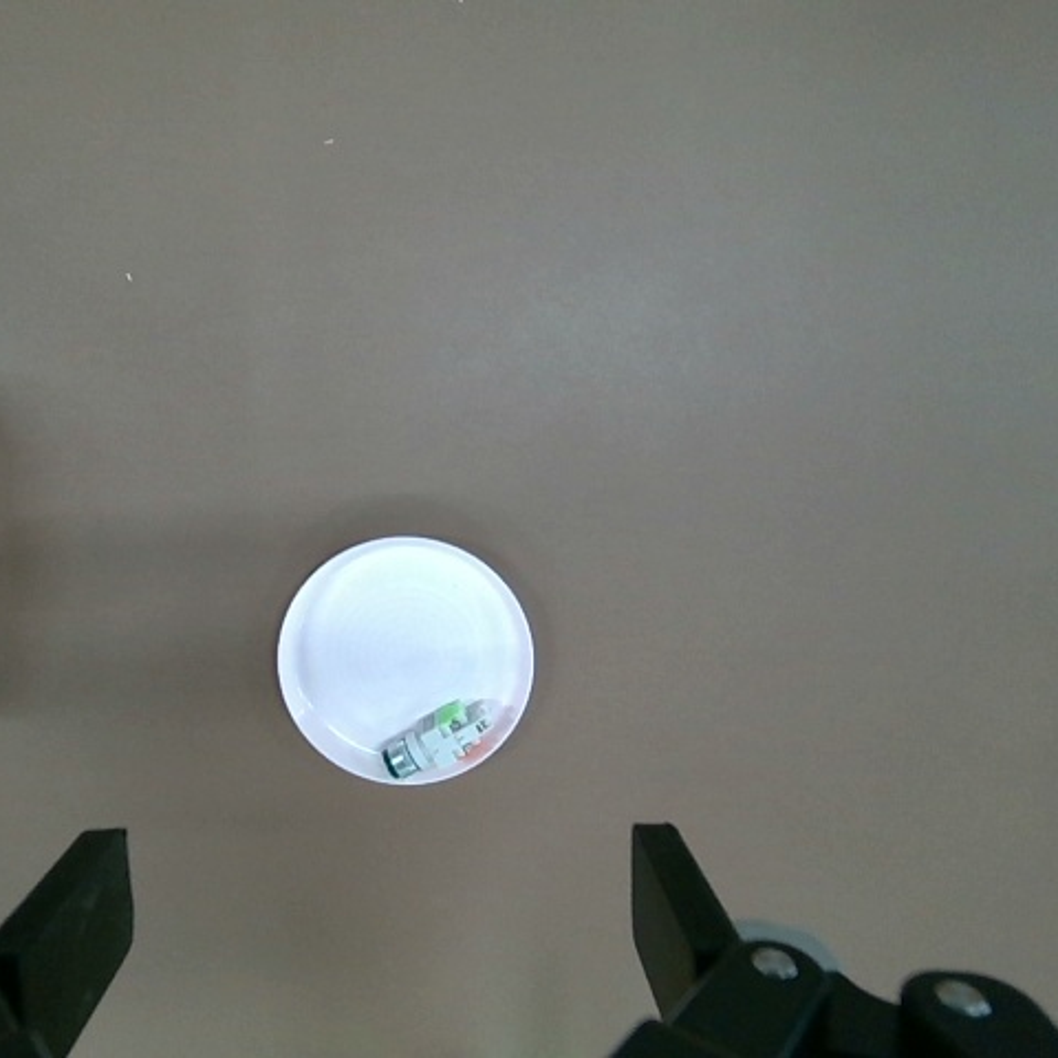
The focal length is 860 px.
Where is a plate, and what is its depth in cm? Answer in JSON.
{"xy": [404, 627], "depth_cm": 62.6}
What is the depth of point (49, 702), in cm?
64.0
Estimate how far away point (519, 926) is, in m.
0.661
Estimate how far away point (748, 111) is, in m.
0.574
